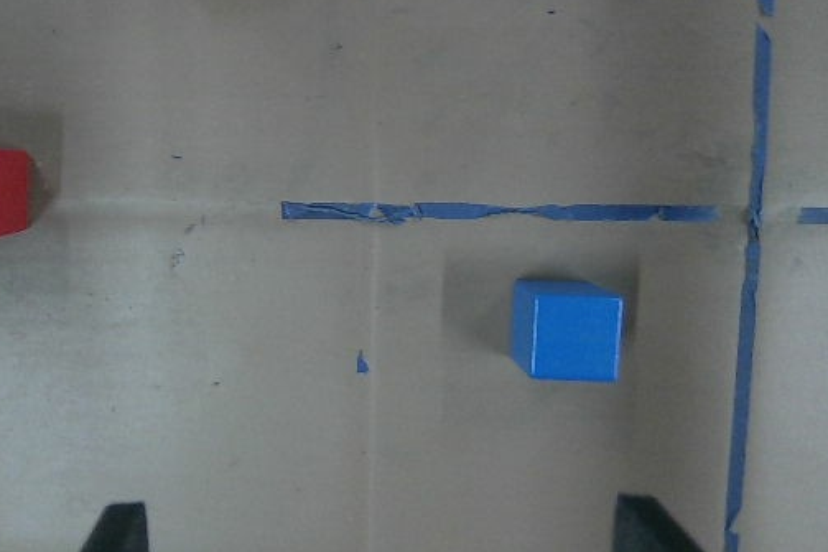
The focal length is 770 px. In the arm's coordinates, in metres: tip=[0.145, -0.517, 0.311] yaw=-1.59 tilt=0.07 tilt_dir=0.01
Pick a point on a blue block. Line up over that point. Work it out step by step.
Blue block: at (567, 322)
Going straight down, the gripper lands at: (342, 312)
Error right in the picture ≈ 0.124 m
Error up in the picture ≈ -0.002 m
Picture right, in the arm's axes = (cos(yaw), sin(yaw)) = (cos(-1.59), sin(-1.59)) = (-0.019, -1.000)
Picture up, in the arm's axes = (-sin(yaw), cos(yaw)) = (1.000, -0.019)
Move = error right × picture right + error up × picture up = 0.124 × (-0.019, -1.000) + (-0.002) × (1.000, -0.019) = (-0.004, -0.124) m
Goal = tip + move = (0.145, -0.517) + (-0.004, -0.124) = (0.141, -0.641) m
Length of the move = √((-0.004)² + (-0.124)²) = 0.124 m
Lined up to begin with (within 0.02 m)? 0.124 ≥ 0.02, so no
